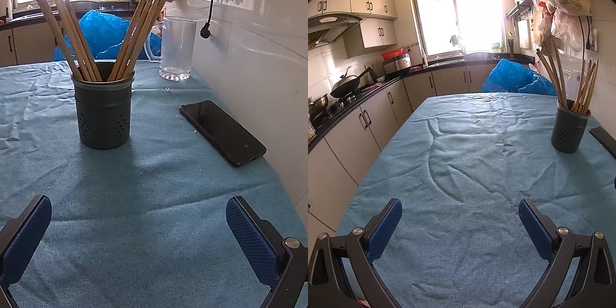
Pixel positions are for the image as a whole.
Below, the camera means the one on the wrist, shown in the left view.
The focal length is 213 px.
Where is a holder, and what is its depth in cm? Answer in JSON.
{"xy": [103, 110], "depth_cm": 25.0}
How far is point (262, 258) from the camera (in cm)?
6.5
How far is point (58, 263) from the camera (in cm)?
15.8
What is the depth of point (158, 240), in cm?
18.6
